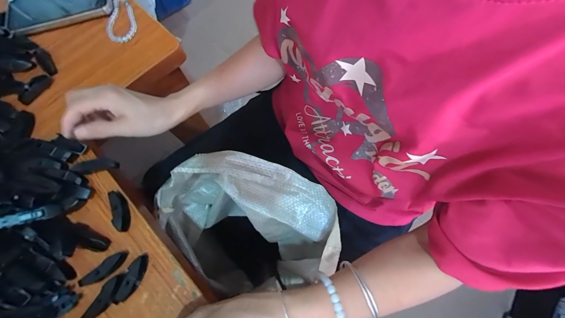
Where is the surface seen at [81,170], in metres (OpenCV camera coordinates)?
(-0.258, 0.015, 0.310)

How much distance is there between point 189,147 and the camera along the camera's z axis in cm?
49.1

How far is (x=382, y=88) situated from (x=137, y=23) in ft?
1.379

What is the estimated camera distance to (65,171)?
307 mm

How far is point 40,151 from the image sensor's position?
308 millimetres

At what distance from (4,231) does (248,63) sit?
351mm

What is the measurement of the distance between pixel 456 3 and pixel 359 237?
1.067 ft

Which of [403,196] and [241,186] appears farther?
[241,186]

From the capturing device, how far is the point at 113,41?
0.392m

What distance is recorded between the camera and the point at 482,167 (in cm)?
18.5

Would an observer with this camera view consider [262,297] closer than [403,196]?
Yes

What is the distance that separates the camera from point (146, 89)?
15.82 inches

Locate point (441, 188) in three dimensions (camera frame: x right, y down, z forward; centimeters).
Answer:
(14.7, 2.7, 22.2)

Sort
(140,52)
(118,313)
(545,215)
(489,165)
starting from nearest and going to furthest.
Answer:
(545,215) < (489,165) < (118,313) < (140,52)

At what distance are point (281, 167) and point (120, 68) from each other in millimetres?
297

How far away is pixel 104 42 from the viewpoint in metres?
0.393

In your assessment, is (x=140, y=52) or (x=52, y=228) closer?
(x=52, y=228)

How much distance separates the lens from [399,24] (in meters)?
0.152

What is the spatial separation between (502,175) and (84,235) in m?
0.415

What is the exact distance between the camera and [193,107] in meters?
0.333

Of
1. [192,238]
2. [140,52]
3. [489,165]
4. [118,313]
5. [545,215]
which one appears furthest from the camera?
[192,238]

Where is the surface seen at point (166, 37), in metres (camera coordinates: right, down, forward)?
(-0.190, -0.200, 0.395)

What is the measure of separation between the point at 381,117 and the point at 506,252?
5.67 inches
